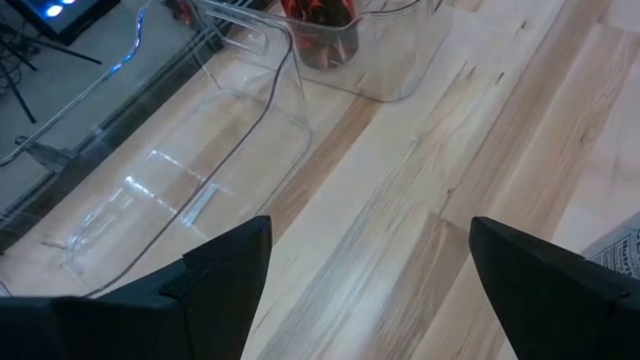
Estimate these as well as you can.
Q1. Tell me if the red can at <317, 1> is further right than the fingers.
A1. no

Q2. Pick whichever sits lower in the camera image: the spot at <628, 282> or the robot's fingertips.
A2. the spot at <628, 282>

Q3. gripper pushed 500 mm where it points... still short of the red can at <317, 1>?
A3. no

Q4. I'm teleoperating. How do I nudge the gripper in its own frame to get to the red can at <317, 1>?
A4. left by 31 mm, up by 96 mm, forward by 238 mm

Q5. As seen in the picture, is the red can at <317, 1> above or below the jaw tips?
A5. above

